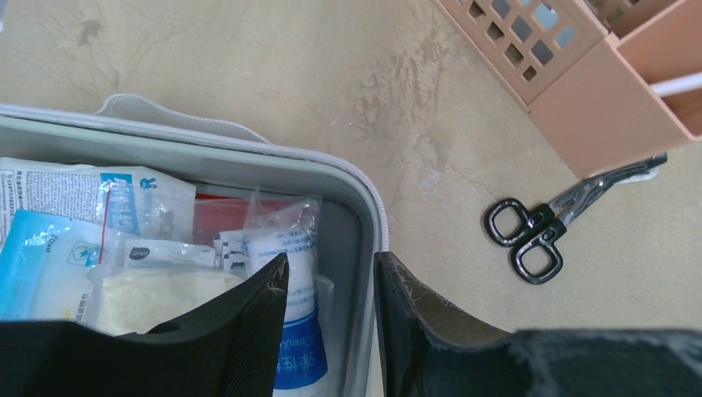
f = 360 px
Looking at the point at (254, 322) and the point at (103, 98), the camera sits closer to the point at (254, 322).
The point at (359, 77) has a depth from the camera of 0.272 metres.
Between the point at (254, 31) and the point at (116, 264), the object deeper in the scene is the point at (254, 31).
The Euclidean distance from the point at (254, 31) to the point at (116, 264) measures 0.195 metres.
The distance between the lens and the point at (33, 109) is 0.175 metres.
